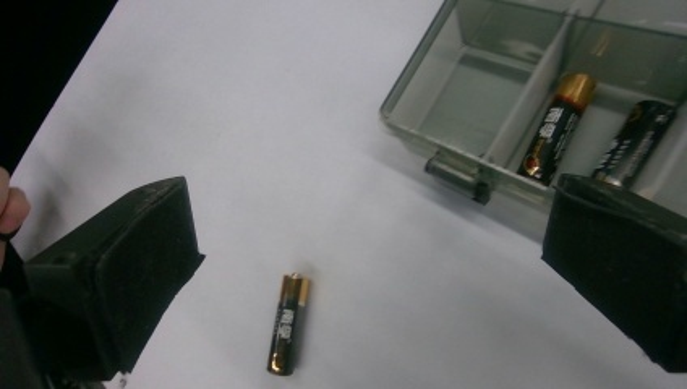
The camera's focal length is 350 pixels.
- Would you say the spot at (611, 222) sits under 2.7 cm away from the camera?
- no
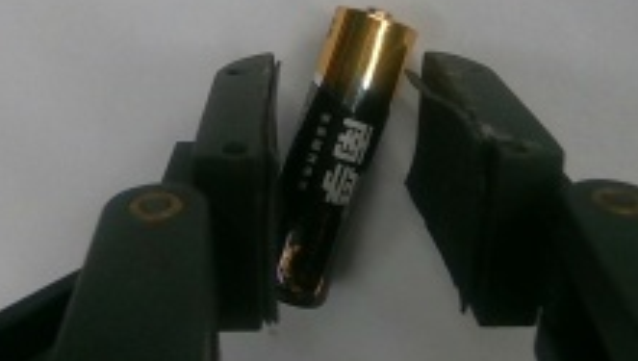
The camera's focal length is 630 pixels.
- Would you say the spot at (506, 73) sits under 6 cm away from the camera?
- no
